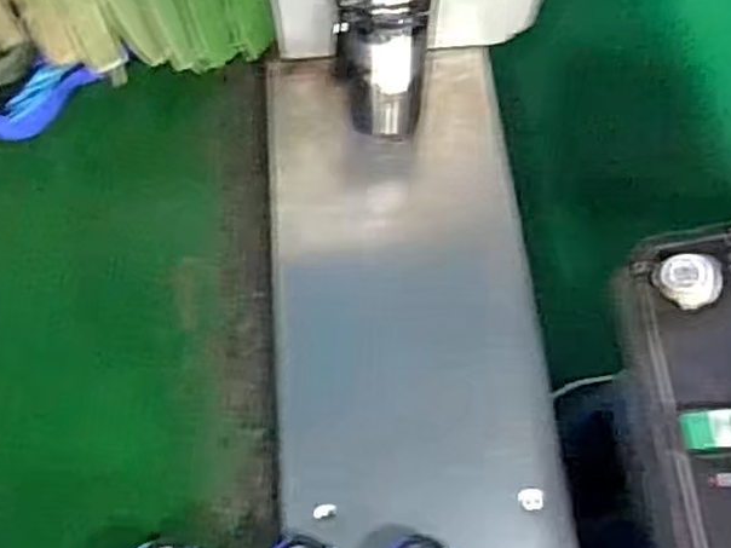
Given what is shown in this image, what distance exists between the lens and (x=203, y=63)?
857 mm

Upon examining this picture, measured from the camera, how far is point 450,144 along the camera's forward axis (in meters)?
0.881

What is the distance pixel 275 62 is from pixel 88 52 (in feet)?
0.651

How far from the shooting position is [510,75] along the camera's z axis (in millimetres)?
1953

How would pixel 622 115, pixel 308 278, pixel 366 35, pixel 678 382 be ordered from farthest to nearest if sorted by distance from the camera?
pixel 622 115, pixel 308 278, pixel 366 35, pixel 678 382

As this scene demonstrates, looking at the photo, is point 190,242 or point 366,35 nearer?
point 366,35

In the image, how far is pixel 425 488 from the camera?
0.730 meters

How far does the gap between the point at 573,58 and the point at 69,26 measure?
1.383m

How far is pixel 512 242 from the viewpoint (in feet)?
2.584

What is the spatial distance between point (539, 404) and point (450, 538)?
0.138 meters

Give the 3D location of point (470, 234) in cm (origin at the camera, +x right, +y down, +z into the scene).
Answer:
(10.3, -4.1, 80.3)

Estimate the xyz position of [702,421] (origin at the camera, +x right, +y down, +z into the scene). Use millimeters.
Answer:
(233, 100, 587)

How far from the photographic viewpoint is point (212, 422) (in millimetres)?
772

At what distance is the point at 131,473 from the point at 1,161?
0.373 m

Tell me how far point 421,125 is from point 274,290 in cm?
26.5

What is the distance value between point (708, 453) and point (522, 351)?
0.674 feet

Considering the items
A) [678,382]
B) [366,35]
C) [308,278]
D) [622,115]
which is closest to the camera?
[678,382]

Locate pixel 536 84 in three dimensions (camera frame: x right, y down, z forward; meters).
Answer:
(0.415, -0.463, 1.937)

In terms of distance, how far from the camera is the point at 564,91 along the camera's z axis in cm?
191.4

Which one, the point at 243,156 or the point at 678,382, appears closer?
the point at 678,382

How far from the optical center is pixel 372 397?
0.755m

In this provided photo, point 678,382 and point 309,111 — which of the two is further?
point 309,111

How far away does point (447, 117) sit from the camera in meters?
0.882
